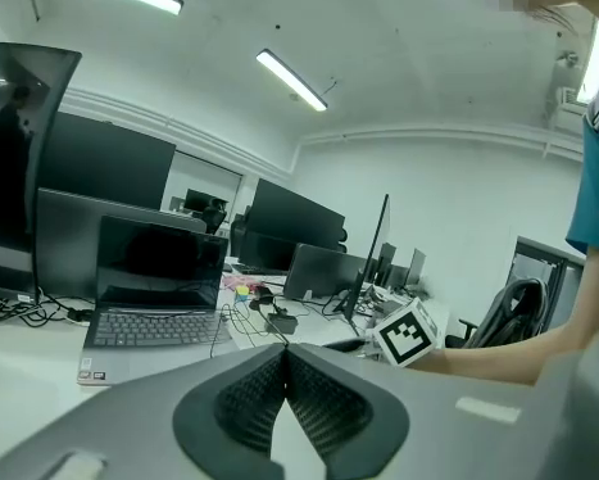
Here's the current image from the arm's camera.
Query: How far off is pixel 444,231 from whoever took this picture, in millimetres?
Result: Close to 2143 millimetres.
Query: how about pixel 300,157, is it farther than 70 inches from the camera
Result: yes
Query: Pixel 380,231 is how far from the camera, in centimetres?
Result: It's about 51.2 centimetres away.
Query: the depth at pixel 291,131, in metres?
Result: The depth is 3.605 metres.
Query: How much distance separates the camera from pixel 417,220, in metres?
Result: Estimated at 2.368 metres.
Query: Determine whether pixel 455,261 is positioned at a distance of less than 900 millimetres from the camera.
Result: no
